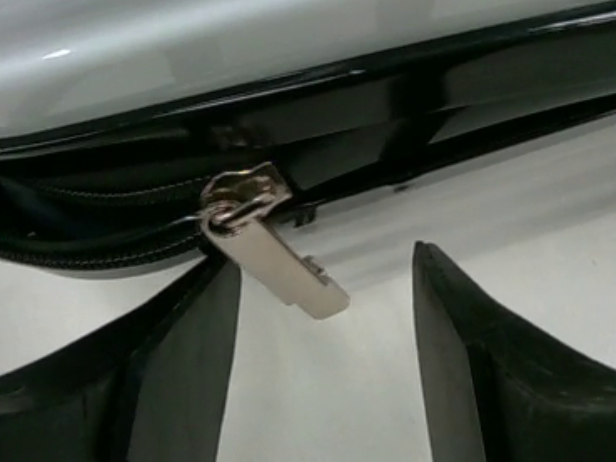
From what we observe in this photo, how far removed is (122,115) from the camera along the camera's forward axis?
0.108 meters

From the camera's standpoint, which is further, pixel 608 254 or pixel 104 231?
pixel 608 254

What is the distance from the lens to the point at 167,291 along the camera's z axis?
0.393 feet

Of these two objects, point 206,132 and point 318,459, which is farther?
point 318,459

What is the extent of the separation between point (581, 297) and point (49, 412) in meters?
0.181

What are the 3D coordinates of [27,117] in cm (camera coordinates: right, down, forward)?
(-4.5, -1.9, 10.8)

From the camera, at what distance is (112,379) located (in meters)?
0.081

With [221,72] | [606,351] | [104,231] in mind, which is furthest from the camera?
[606,351]

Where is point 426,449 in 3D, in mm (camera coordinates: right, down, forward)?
(38, 70, 215)

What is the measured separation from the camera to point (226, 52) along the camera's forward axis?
0.321 ft

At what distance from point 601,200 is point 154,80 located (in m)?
0.163

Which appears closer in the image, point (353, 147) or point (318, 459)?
point (353, 147)

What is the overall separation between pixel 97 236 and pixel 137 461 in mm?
64

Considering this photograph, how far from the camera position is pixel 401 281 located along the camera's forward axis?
0.232m

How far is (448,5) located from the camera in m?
0.092

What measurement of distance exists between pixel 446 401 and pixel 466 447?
17mm

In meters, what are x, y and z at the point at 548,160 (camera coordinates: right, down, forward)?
(0.083, -0.024, 0.221)

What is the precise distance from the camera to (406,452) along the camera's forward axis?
0.714 feet

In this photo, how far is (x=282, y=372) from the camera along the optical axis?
24.1 centimetres

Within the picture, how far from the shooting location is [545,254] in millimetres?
215

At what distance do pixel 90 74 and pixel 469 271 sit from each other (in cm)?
15.5

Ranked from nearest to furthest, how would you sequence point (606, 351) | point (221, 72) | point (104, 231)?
point (221, 72) < point (104, 231) < point (606, 351)
